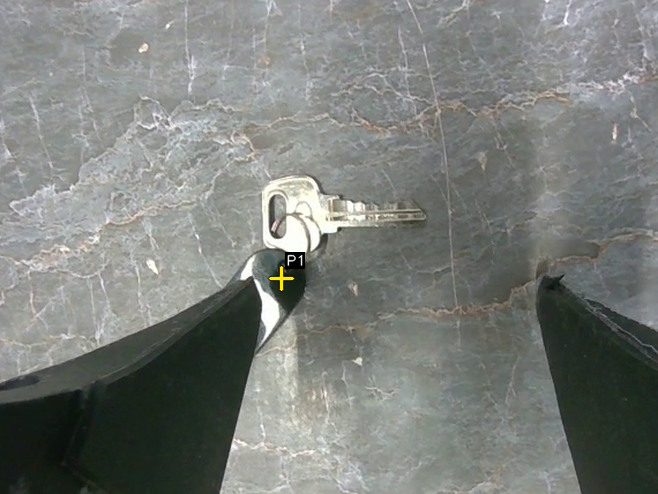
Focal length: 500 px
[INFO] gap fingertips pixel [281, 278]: 4.0 cm.
